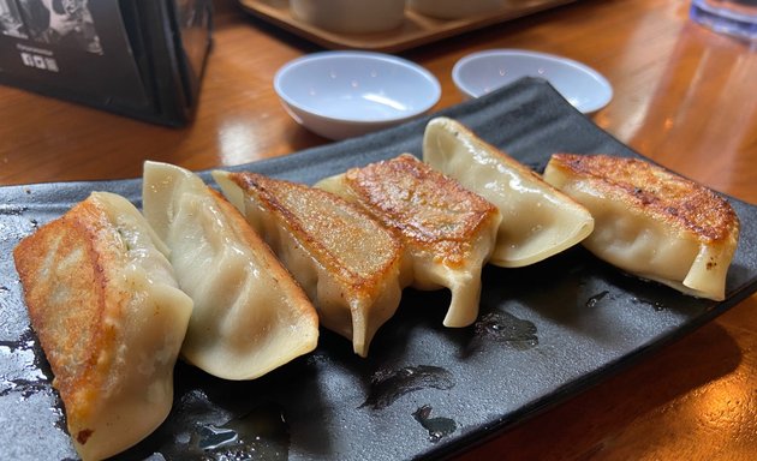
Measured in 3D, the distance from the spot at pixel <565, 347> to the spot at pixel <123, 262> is 145 millimeters.
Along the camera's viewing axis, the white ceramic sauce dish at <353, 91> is 514 millimeters out.
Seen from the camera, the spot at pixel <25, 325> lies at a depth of 305 millimeters.
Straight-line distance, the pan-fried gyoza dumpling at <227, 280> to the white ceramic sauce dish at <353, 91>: 224 millimeters.
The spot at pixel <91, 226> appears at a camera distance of 309 millimeters.
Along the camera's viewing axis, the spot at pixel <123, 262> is 299 millimeters out.
